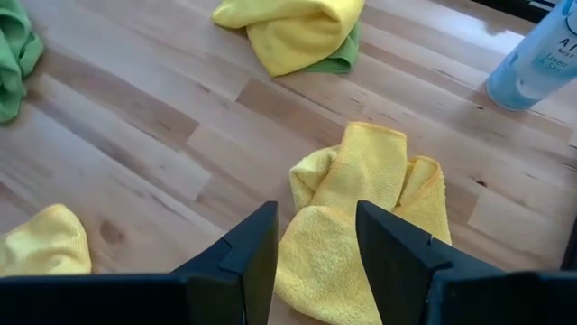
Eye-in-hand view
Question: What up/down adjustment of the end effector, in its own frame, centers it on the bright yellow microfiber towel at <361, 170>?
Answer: Move the gripper 5.2 cm down.

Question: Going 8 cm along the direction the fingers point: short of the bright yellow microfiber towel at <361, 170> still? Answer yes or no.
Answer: Yes

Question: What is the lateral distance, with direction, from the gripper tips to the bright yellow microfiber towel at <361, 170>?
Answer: My estimate is 5.6 cm to the right.

